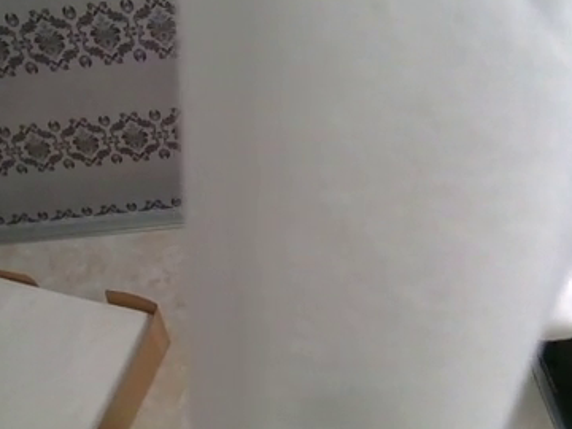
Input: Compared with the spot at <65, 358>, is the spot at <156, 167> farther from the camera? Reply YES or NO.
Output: YES.
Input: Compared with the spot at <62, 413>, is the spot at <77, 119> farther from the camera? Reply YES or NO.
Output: YES.
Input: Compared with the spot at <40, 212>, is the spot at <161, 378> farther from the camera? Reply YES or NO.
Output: NO.
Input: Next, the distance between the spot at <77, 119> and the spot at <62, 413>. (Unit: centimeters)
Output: Best guess: 35 cm.
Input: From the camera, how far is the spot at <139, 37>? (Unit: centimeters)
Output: The depth is 65 cm.
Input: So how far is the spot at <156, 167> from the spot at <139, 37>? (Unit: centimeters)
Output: That's roughly 17 cm.
